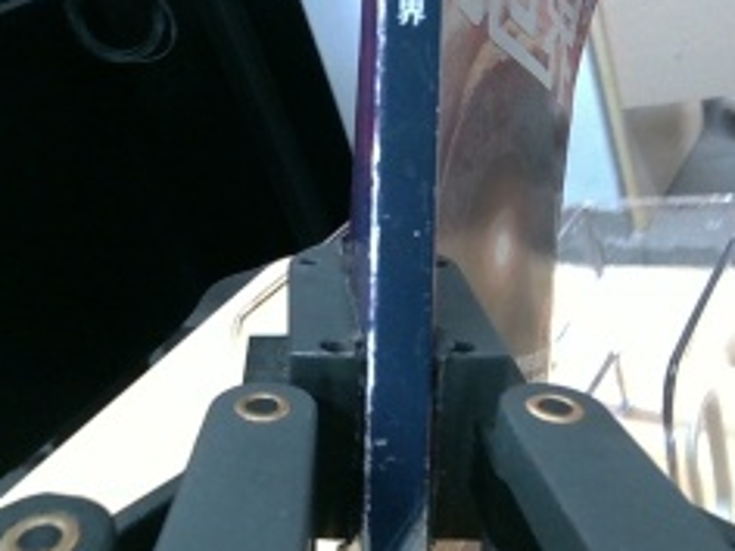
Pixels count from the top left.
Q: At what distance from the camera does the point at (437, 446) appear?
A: 8.2 centimetres.
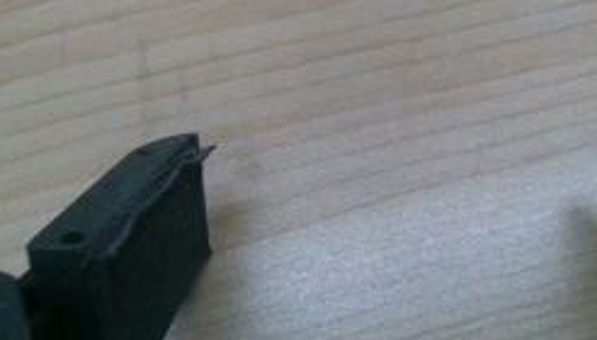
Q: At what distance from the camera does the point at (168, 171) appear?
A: 8.2 centimetres.
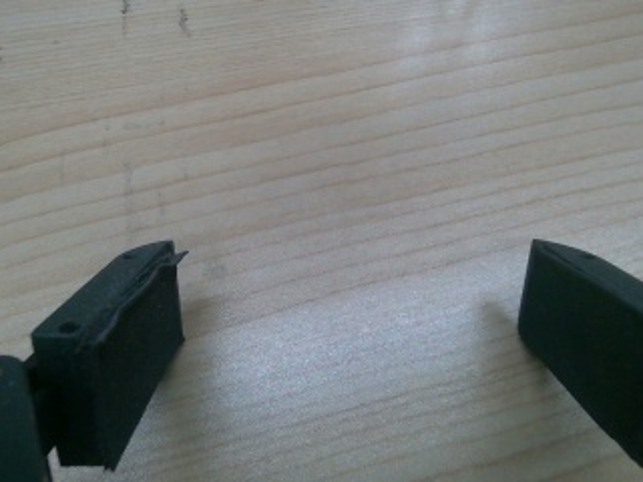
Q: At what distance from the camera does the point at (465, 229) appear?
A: 12.1 centimetres.
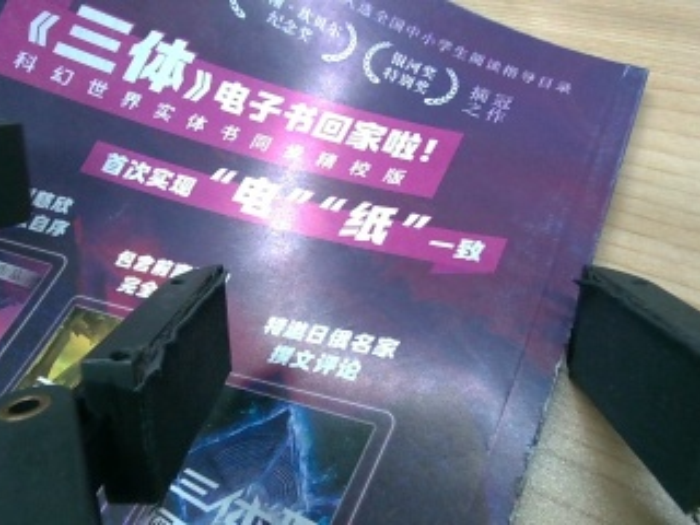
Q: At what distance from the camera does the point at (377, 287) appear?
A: 11.1 centimetres.
